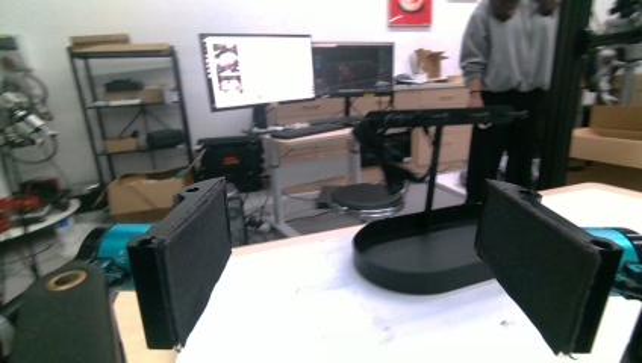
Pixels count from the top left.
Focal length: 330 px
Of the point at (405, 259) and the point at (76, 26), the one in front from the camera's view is the point at (405, 259).
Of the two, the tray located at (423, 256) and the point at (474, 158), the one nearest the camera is the tray located at (423, 256).
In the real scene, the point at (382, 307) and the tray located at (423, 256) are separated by 12.5cm, point to point.
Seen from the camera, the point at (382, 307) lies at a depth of 35.4cm.
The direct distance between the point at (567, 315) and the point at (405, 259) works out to 39.0cm.
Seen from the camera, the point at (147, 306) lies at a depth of 6.7cm.
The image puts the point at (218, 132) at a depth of 299.0cm.
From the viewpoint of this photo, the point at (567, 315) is 6.9cm away.
